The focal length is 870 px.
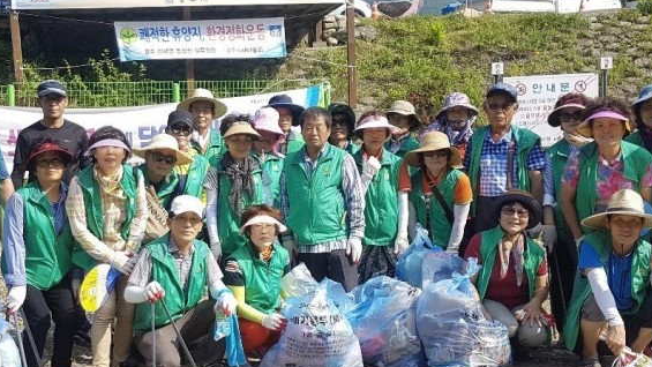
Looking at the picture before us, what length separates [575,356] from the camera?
557 centimetres

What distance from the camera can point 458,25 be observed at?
676 inches

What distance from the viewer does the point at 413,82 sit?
14820mm

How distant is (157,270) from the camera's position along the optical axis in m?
4.91

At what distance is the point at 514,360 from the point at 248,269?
1718 mm

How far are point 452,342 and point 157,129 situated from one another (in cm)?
557

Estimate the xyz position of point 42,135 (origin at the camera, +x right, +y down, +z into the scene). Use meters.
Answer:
(-1.81, -0.31, 5.47)

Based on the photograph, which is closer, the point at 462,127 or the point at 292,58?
the point at 462,127

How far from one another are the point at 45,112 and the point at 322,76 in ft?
29.3

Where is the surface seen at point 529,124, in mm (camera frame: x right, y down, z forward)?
(2272, -669, 10014)

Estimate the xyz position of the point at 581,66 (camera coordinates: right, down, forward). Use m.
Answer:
(4.56, -2.11, 16.07)

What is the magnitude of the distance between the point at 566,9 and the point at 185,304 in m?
17.0

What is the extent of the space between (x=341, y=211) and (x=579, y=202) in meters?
1.44

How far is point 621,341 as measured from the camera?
16.0 ft

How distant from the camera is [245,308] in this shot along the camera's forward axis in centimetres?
510

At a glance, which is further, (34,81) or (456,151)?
(34,81)

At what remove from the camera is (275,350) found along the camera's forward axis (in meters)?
5.05

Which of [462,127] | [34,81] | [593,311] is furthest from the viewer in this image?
[34,81]

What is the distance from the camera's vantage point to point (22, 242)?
4.76 m

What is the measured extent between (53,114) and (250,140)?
1286 mm

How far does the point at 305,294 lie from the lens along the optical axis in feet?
16.6

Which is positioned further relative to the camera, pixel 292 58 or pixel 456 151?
pixel 292 58

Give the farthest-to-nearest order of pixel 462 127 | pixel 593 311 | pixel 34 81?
pixel 34 81 > pixel 462 127 > pixel 593 311
